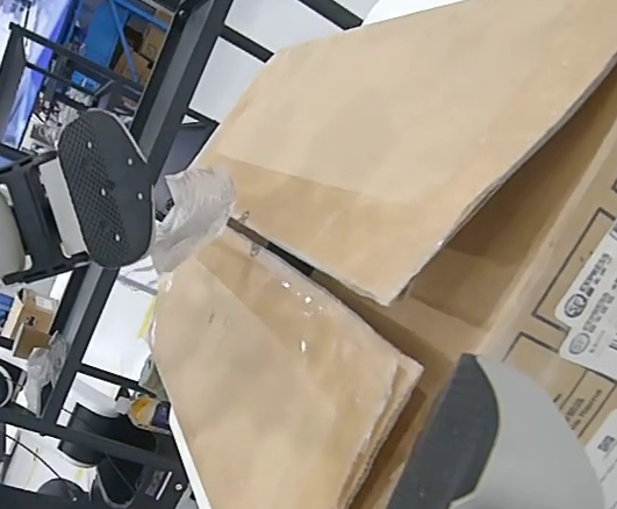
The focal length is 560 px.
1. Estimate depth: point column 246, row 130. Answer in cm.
Around 38.3 centimeters
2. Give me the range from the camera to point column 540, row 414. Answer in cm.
Around 9.1 centimeters
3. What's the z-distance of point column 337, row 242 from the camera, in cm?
Around 21.1 centimeters
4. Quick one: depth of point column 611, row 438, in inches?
Around 8.1 inches
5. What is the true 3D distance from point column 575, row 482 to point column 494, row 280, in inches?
Around 4.0 inches
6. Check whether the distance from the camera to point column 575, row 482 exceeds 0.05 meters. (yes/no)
Yes
